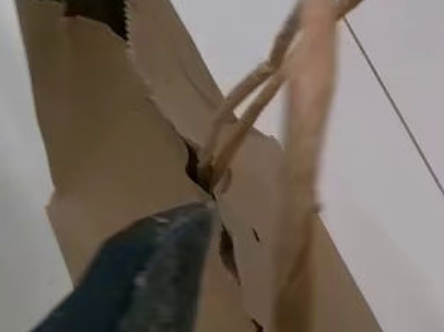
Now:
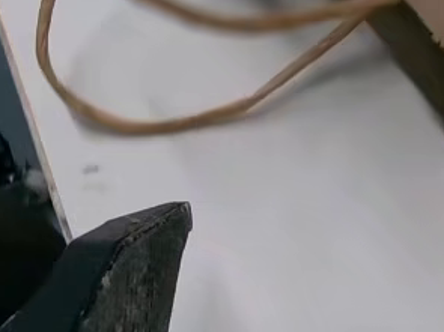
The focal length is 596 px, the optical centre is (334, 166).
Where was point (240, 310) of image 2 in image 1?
out of view
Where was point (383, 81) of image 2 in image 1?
out of view
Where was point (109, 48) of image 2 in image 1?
out of view
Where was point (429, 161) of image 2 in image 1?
out of view
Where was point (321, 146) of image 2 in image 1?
out of view
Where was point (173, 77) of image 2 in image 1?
out of view
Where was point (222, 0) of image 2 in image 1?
out of view
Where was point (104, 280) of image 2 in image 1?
on the gripper
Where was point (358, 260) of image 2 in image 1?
out of view
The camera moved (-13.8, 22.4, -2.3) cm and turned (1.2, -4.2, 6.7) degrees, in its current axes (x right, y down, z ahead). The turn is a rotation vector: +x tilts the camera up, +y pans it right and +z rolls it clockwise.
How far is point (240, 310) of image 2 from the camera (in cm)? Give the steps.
Same point in image 1: out of view, so can't triangulate
Estimated depth ≈ 13.8 cm
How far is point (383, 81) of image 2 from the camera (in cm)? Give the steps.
Same point in image 1: out of view, so can't triangulate
Estimated depth ≈ 17.9 cm
